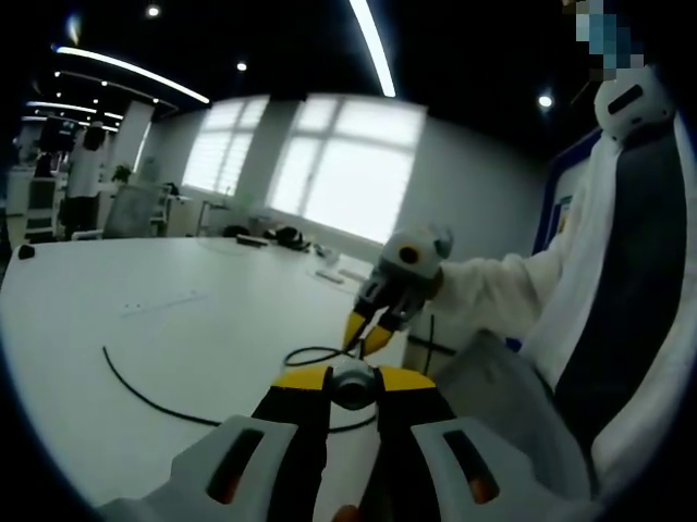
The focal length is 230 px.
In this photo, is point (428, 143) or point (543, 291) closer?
point (543, 291)

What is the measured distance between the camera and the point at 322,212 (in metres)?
2.669

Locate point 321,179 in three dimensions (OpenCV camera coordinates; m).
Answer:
(-0.360, -0.994, 2.626)

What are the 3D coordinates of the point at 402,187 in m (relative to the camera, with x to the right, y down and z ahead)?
(0.558, -0.826, 2.397)

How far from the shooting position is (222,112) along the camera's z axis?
2898mm

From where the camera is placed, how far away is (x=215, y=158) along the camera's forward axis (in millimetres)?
3003

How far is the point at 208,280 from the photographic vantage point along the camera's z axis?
0.681 metres

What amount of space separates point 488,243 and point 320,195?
78.75 inches

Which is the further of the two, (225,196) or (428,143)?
(225,196)

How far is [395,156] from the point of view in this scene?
237.0cm

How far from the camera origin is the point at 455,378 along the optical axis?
12.72 inches

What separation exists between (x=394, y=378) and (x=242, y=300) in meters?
0.661

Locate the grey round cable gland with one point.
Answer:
(352, 389)

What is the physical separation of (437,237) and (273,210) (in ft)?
9.360

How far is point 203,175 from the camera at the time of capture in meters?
3.093

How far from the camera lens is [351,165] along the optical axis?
251.5 centimetres

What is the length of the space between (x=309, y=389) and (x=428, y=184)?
2523 millimetres
